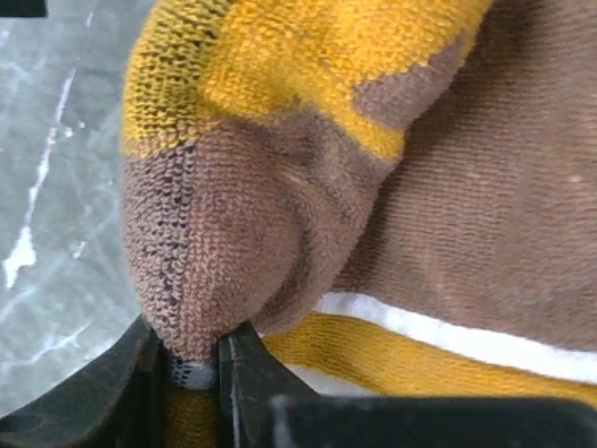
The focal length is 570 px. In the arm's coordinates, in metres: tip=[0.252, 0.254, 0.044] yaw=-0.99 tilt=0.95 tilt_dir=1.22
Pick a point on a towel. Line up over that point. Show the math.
Towel: at (446, 116)
Spot straight below the gripper: (261, 297)
Gap right in the image ≈ 0.052 m
Gap up in the image ≈ 0.051 m
Image right, in the arm's axes = (cos(yaw), sin(yaw)) = (cos(-0.99), sin(-0.99)) = (0.549, -0.836)
Image up, in the arm's axes = (-sin(yaw), cos(yaw)) = (0.836, 0.549)
Move = gap right * image right + gap up * image up = 0.052 * (0.549, -0.836) + 0.051 * (0.836, 0.549) = (0.071, -0.015) m
New position = tip + move = (0.252, 0.254) + (0.071, -0.015) = (0.323, 0.239) m
Length of the move = sqrt(0.071^2 + (-0.015)^2) = 0.073 m
Lined up already (within 0.02 m)? 0.073 >= 0.02, so no
